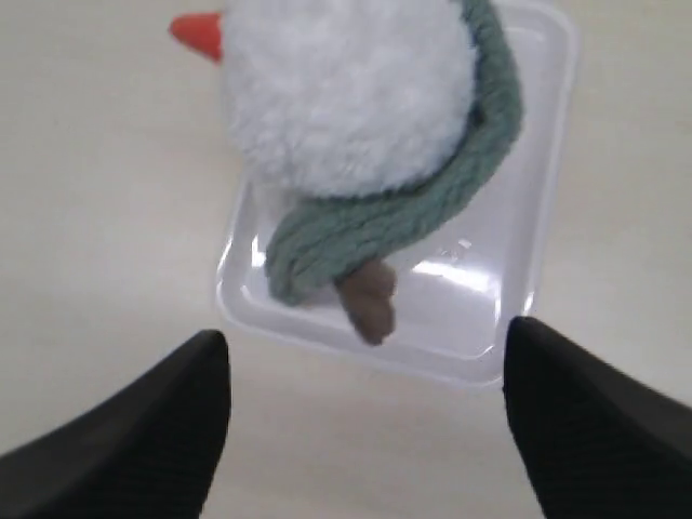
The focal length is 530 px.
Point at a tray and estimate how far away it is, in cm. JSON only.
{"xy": [469, 278], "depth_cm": 34.1}
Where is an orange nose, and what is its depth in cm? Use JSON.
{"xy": [198, 31], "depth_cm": 20.7}
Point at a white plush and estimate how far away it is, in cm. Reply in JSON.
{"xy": [349, 92], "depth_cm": 17.5}
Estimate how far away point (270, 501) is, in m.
0.327
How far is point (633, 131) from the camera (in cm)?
34.9
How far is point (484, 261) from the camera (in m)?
0.342
